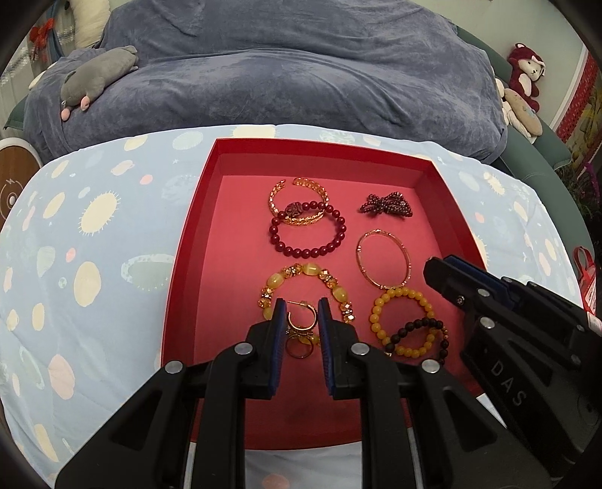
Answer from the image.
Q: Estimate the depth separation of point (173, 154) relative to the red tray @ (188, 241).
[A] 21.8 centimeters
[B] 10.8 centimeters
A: B
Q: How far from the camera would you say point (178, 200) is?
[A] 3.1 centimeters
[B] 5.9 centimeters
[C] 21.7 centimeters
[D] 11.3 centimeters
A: C
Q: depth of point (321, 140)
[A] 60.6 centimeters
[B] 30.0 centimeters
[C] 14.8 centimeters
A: B
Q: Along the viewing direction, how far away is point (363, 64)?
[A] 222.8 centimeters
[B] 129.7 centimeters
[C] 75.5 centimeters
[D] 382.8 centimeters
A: C
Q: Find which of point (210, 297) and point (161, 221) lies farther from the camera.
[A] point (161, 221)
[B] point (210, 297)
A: A
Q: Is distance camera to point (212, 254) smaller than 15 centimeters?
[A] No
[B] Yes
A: A
